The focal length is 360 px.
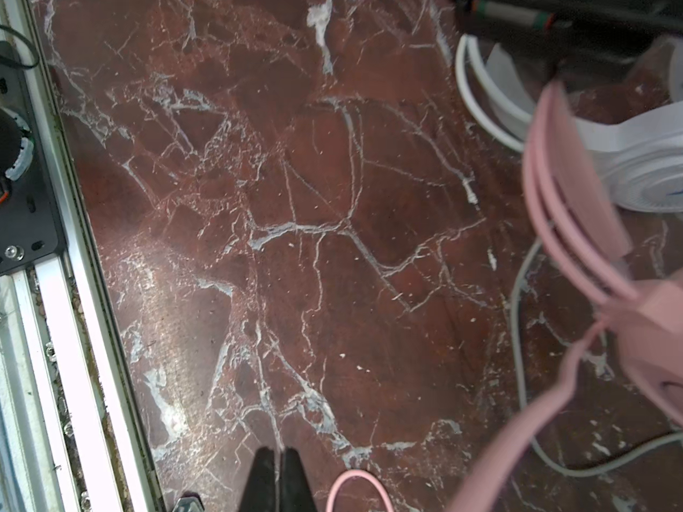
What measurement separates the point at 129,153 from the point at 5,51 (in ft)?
0.49

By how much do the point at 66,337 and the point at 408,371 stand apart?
270mm

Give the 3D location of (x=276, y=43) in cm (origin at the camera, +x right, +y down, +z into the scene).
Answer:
(-6.1, -18.1, 32.5)

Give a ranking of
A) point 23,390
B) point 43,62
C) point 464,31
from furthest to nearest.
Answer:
point 43,62
point 23,390
point 464,31

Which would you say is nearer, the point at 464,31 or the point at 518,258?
the point at 464,31

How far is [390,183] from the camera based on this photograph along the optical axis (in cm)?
31.4

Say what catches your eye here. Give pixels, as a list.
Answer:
- thin pink cable (359,474)

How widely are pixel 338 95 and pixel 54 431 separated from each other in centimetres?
34.5

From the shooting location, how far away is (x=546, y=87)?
200 mm

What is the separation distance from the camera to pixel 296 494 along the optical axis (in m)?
0.07

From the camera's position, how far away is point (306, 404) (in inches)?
10.78

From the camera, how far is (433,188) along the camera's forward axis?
31.8 centimetres

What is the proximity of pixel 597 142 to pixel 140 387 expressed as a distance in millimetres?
361

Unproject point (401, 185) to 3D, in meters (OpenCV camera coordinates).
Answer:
(0.046, -0.054, 0.315)

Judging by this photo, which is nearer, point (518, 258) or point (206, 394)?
point (206, 394)

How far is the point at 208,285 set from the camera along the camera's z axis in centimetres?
27.9

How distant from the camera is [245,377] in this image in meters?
0.27

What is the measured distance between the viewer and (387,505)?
27.0 centimetres
